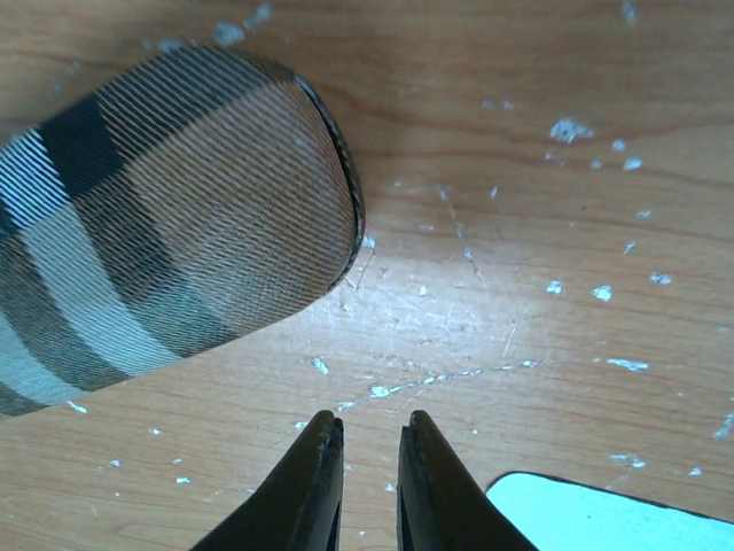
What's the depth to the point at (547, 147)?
Looking through the camera, the point at (547, 147) is about 10.4 centimetres away.
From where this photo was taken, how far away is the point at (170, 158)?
The point at (170, 158) is at a depth of 8.7 centimetres.
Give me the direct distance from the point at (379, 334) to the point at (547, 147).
The segment joining the point at (379, 334) and the point at (547, 147) has a length of 6.9 centimetres.
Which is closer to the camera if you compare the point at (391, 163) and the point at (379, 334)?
In the comparison between the point at (391, 163) and the point at (379, 334), the closer to the camera is the point at (391, 163).
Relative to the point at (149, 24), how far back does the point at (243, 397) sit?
The point at (243, 397) sits deeper in the scene than the point at (149, 24), by 5.0 centimetres.
